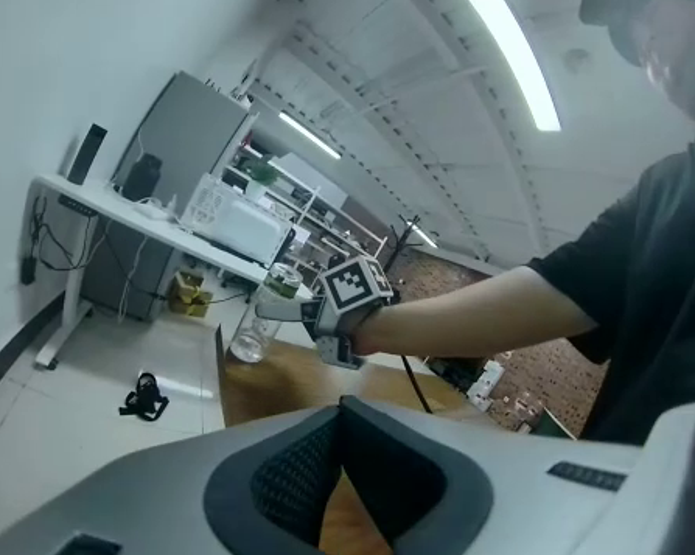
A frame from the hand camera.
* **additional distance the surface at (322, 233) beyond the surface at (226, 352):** 4.08 m
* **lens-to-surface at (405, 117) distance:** 2.50 m
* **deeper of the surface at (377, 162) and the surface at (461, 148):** the surface at (377, 162)
